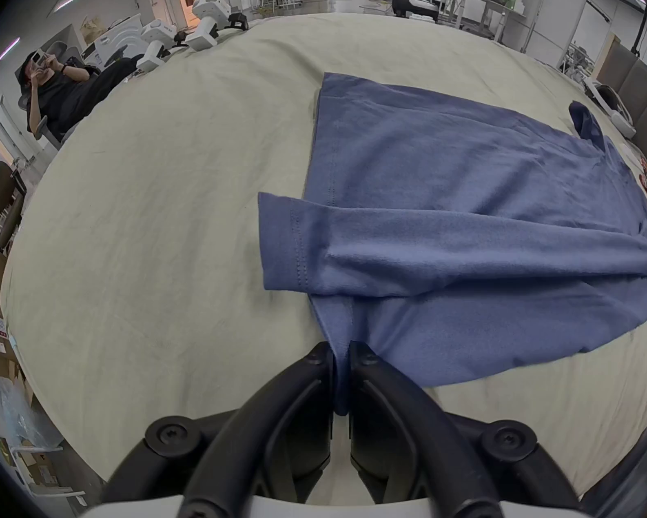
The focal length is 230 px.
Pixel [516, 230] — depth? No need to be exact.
Depth: 12 centimetres.
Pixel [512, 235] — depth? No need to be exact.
Depth: 12 centimetres.
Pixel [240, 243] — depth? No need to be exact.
Depth: 15 centimetres.
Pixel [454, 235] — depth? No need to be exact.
Depth: 13 centimetres.
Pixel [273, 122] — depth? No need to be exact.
Depth: 20 centimetres.
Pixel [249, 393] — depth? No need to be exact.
Depth: 11 centimetres.
